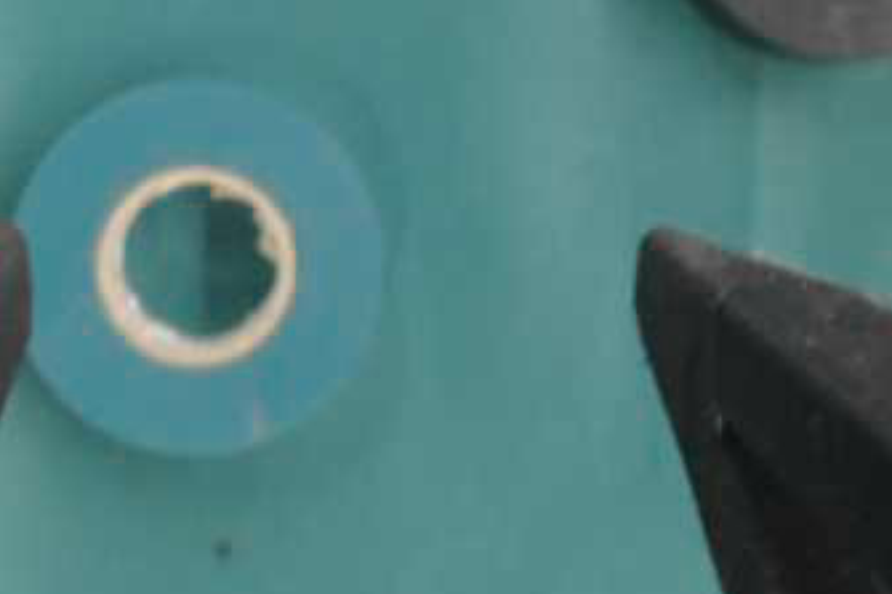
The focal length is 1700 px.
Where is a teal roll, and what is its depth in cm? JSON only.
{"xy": [158, 382], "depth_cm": 33.5}
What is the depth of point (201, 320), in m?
0.339
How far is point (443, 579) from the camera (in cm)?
34.2
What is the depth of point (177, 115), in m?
0.336
